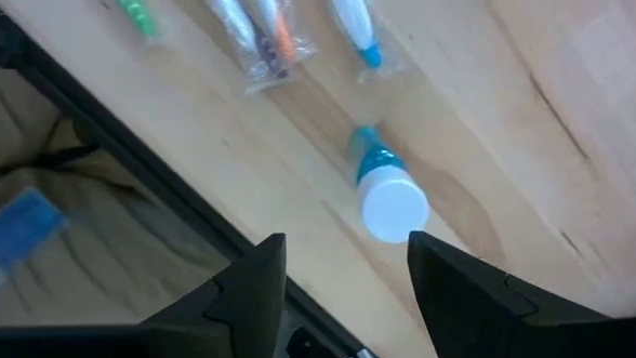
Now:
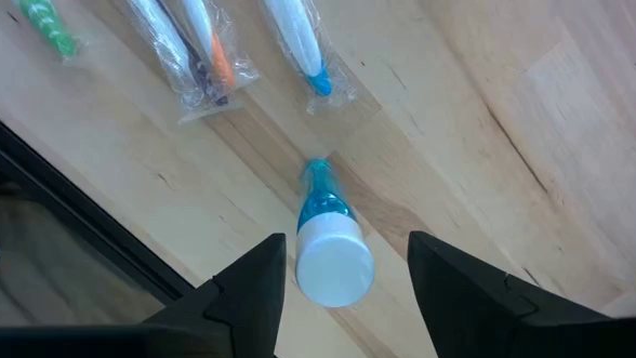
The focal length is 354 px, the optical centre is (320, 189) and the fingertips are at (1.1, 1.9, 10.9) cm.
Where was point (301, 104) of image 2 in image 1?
[353, 75]
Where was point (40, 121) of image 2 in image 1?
[126, 96]
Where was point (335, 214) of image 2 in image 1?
[390, 167]
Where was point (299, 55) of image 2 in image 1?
[352, 30]
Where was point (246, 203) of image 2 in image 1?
[300, 167]
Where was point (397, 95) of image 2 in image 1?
[442, 66]
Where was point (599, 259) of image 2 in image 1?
out of view
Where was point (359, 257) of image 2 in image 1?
[416, 196]
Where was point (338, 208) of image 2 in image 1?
[392, 161]
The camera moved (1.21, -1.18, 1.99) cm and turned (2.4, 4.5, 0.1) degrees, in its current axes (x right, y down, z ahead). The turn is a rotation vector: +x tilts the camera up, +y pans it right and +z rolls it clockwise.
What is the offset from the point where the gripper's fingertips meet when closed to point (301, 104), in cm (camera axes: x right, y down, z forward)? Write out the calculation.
In image 1: (353, 75)
Lens distortion: small
Corrected for the turn = (353, 75) rotated by (-2.4, -4.5, -0.1) degrees = (325, 92)
Disparity in x = 325 − 301 = 24 px
Pixels from centre = 325 − 320 = 5 px
Depth = (focal length × move right − pixels from centre × move ahead) / disparity = (354 × 1.21 − 5 × 1.99) / 24 = (428.34 − 9.95) / 24 = 418.39 / 24 = 17.4 cm
Right of the camera = (x − centre x) × depth / focal length = (301 − 320) × 17.4 / 354 = -0.9 cm
Down from the camera = (y − centre y) × depth / focal length = (104 − 189) × 17.4 / 354 = -4.2 cm
From the fingertips = (right, down, depth) − fingertips = (-0.9, -4.2, 17.4) − (1.1, 1.9, 10.9) = (-2.0, -6.1, 6.5) cm
Is that point where the fingertips would close? no
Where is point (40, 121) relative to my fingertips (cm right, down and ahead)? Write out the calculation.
In image 1: (126, 96)
Lens distortion: small
Corrected for the turn = (126, 96) rotated by (-2.4, -4.5, -0.1) degrees = (90, 108)
Disparity in x = 90 − 40 = 50 px
Pixels from centre = 90 − 320 = -230 px
Depth = (focal length × move right − pixels from centre × move ahead) / disparity = (354 × 1.21 − (-230) × 1.99) / 50 = (428.34 − (-457.7)) / 50 = 886.04 / 50 = 17.7 cm
Right of the camera ≈ -14.2 cm
Down from the camera ≈ -3.5 cm
From the fingertips = (right, down, depth) − fingertips = (-14.2, -3.5, 17.7) − (1.1, 1.9, 10.9) = (-15.3, -5.4, 6.8) cm
Is that point where the fingertips would close? no
